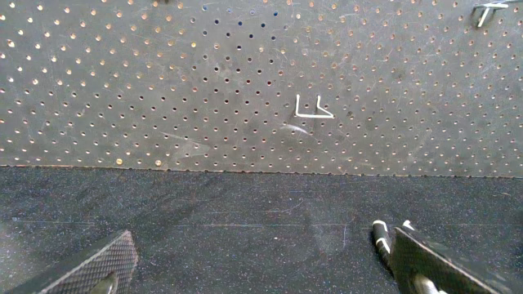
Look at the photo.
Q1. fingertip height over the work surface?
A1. about 0.149 metres

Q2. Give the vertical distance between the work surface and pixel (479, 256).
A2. about 0.000 metres

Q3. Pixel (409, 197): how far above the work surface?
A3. about 0.000 metres

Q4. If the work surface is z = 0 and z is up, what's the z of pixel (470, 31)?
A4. about 0.206 metres

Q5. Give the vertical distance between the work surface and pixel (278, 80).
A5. about 0.134 metres

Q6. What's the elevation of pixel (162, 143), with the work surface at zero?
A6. about 0.041 metres

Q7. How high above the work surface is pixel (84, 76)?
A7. about 0.126 metres

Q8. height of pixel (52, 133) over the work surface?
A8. about 0.050 metres

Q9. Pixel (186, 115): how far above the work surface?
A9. about 0.083 metres

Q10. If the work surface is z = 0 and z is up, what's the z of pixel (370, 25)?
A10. about 0.203 metres

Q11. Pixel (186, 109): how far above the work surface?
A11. about 0.091 metres

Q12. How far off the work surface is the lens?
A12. about 0.229 metres

